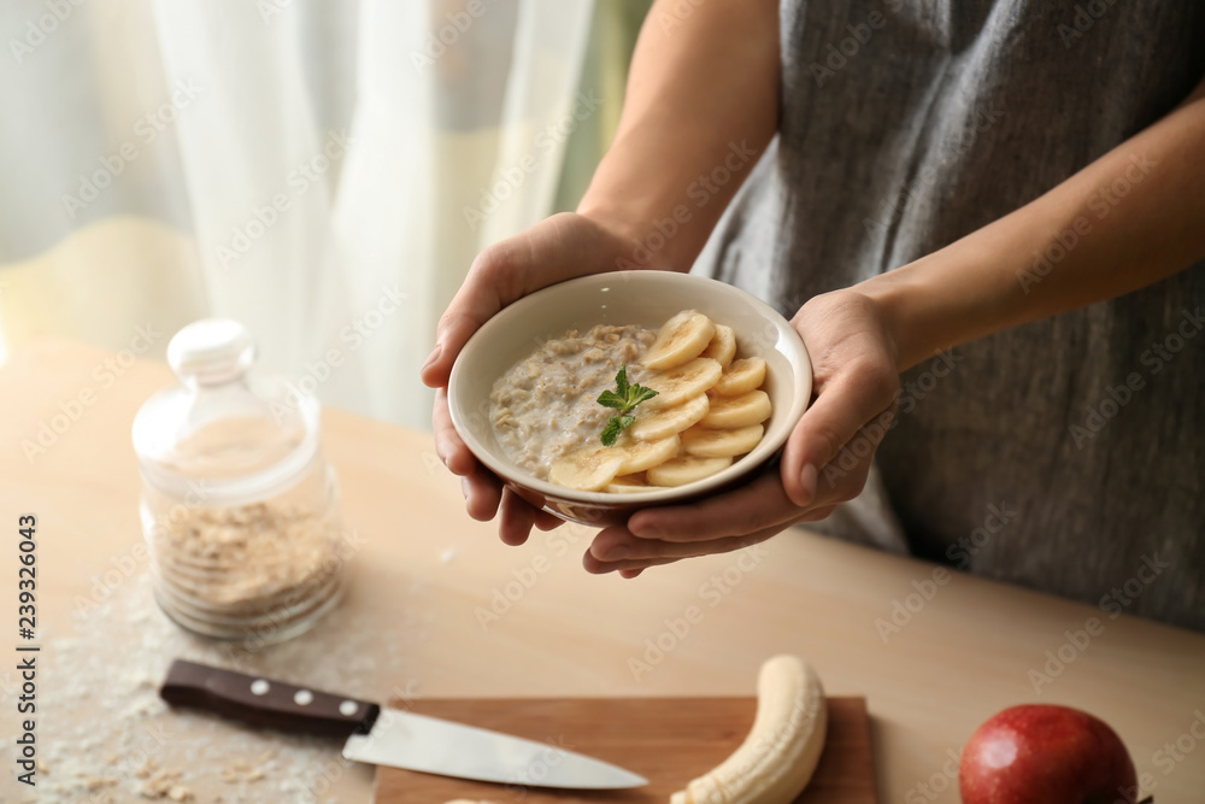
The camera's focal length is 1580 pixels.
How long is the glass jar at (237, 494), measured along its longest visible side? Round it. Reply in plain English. 16cm, roughly.
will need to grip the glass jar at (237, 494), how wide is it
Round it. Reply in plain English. The glass jar at (237, 494): about 10cm.
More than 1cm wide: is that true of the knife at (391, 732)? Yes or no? Yes.
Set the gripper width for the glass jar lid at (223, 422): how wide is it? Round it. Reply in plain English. Somewhere near 9cm.
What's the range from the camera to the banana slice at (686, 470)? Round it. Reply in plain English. Roughly 63cm from the viewpoint.
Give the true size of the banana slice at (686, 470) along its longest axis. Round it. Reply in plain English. 3cm, roughly.
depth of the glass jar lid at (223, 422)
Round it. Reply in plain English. Somewhere near 80cm.
